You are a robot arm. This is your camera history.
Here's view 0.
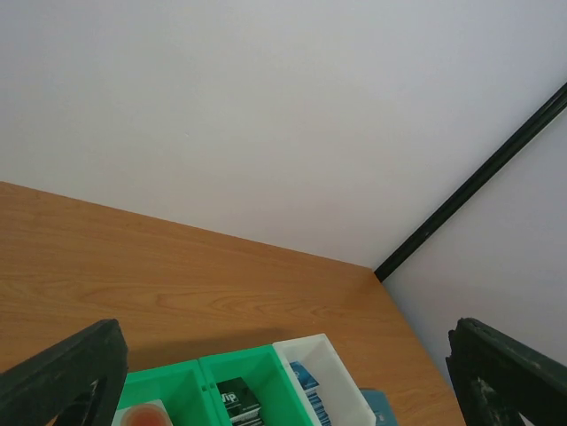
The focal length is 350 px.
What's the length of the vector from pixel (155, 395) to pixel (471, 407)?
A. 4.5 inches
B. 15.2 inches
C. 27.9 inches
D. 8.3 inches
B. 15.2 inches
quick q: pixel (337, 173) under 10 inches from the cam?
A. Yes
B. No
B. No
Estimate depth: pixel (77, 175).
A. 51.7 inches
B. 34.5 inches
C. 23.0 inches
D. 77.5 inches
C. 23.0 inches
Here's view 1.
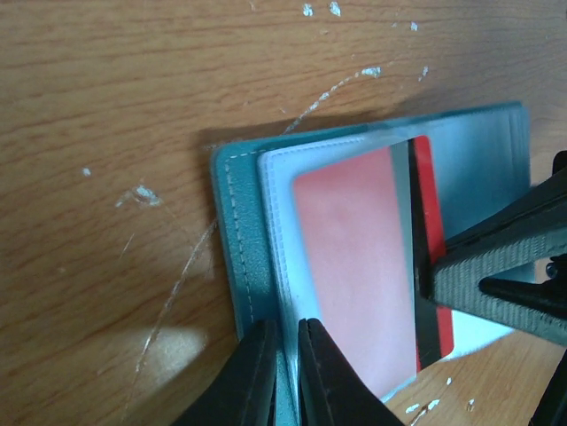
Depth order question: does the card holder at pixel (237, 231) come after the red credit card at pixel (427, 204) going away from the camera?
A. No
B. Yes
A. No
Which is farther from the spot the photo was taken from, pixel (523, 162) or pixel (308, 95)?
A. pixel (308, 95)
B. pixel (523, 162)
B. pixel (523, 162)
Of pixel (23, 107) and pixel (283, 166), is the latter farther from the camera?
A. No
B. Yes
B. Yes
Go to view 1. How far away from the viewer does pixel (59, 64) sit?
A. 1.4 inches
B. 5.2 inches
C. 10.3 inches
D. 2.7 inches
D. 2.7 inches
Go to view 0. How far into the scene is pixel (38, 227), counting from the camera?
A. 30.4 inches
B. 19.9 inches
B. 19.9 inches
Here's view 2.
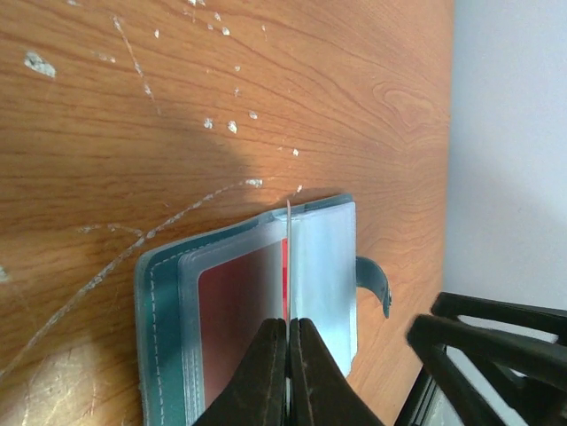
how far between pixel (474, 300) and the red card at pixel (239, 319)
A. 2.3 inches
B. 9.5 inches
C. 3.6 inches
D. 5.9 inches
D. 5.9 inches
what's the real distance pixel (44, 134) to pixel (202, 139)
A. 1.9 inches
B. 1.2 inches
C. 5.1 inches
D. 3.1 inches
A. 1.9 inches
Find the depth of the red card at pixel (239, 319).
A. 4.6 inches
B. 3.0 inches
A. 4.6 inches
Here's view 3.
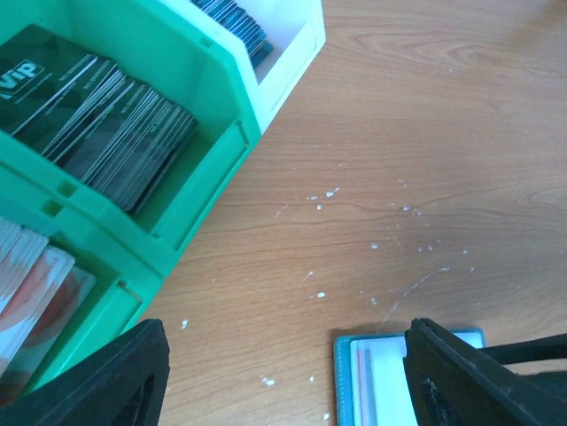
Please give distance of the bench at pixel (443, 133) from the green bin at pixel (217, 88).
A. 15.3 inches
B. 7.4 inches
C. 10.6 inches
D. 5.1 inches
C. 10.6 inches
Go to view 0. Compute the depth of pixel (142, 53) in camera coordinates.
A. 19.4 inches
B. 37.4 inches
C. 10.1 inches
A. 19.4 inches
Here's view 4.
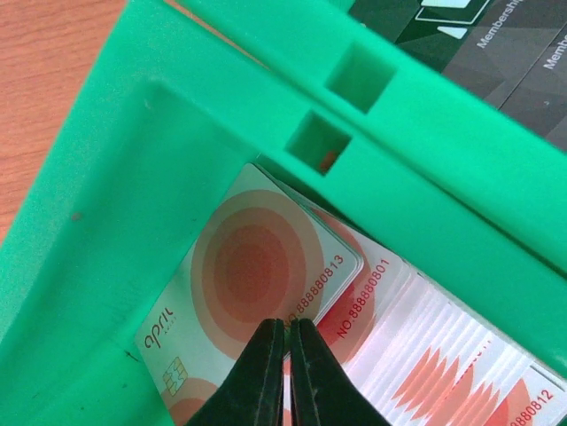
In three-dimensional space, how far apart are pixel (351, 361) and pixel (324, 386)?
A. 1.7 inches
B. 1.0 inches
A. 1.7 inches
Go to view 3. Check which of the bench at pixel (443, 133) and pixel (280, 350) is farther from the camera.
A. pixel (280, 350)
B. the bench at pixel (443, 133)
B. the bench at pixel (443, 133)
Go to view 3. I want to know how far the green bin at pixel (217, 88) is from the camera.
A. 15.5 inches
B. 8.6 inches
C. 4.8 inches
B. 8.6 inches
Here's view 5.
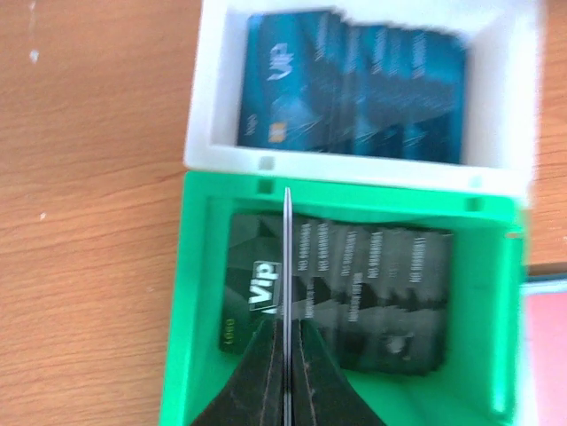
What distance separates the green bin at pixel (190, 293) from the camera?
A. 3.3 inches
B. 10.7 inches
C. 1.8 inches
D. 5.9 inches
D. 5.9 inches
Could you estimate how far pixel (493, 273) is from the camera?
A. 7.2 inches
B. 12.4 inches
A. 7.2 inches
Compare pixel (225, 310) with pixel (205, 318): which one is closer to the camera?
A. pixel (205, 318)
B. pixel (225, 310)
A. pixel (205, 318)
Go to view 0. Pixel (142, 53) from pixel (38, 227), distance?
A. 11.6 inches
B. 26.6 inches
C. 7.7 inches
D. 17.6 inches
A. 11.6 inches
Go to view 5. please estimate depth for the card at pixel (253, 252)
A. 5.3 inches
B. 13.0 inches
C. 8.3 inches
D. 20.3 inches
C. 8.3 inches
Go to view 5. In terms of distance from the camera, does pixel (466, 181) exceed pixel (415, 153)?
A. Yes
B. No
B. No
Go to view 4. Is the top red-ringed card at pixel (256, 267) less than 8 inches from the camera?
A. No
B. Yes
B. Yes
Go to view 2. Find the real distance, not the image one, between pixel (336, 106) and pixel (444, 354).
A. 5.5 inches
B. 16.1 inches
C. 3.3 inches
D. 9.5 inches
A. 5.5 inches
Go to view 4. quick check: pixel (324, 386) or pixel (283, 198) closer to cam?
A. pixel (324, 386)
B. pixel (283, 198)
A. pixel (324, 386)
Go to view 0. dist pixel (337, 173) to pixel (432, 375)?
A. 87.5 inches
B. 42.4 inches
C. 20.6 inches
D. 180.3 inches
C. 20.6 inches
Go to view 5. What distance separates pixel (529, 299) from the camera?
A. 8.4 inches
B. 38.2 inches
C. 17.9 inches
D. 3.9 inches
A. 8.4 inches
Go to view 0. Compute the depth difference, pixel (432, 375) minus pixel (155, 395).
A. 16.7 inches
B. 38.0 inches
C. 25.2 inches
A. 16.7 inches
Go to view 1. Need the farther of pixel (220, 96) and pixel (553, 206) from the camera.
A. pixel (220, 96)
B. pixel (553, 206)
B. pixel (553, 206)
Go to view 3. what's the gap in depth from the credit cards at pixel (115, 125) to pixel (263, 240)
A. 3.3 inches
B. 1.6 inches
B. 1.6 inches
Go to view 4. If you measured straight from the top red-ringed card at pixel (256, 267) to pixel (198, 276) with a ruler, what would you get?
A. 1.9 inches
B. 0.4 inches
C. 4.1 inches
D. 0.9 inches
D. 0.9 inches
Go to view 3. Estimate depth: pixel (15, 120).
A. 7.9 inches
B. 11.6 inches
A. 7.9 inches
